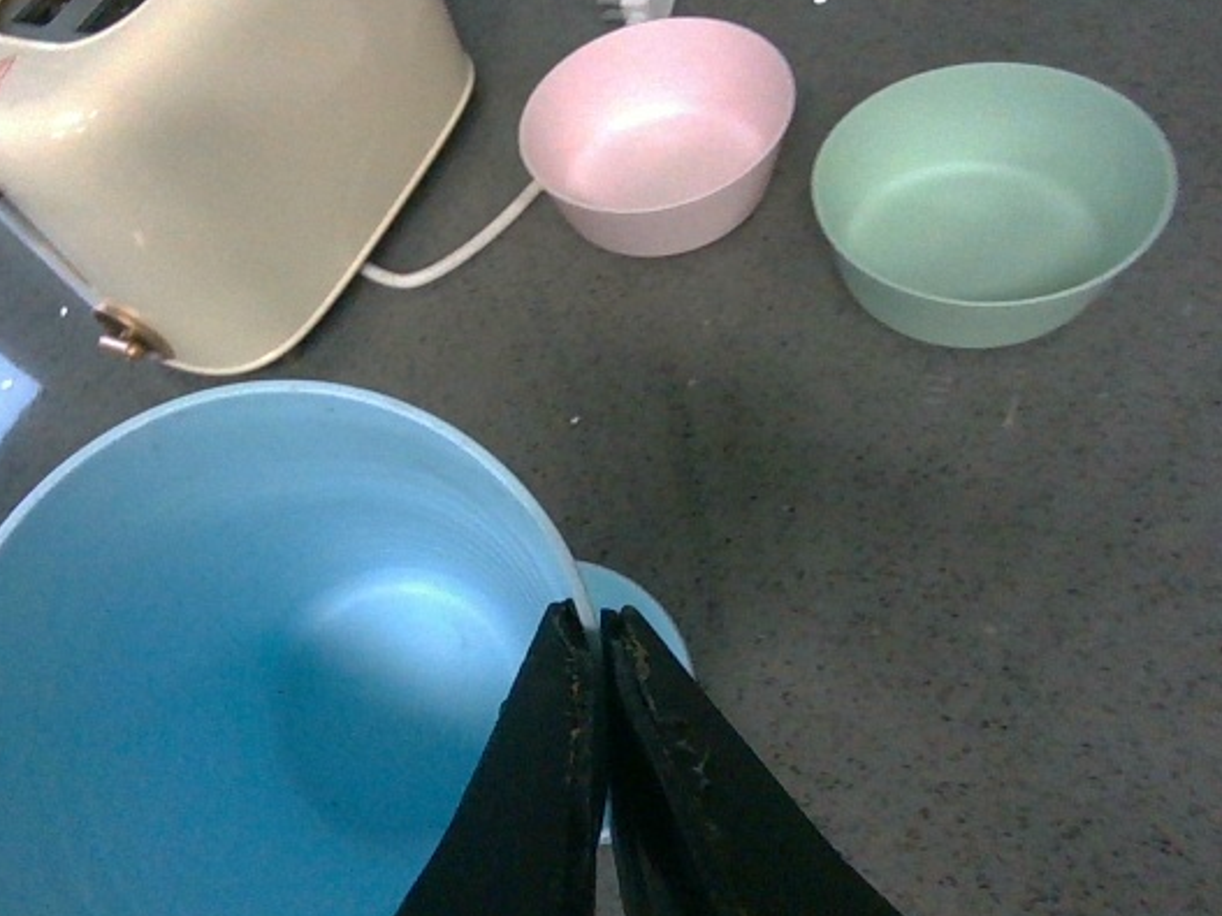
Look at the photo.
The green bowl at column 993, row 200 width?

Best guess: 119 millimetres.

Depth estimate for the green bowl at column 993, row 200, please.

The depth is 371 millimetres.

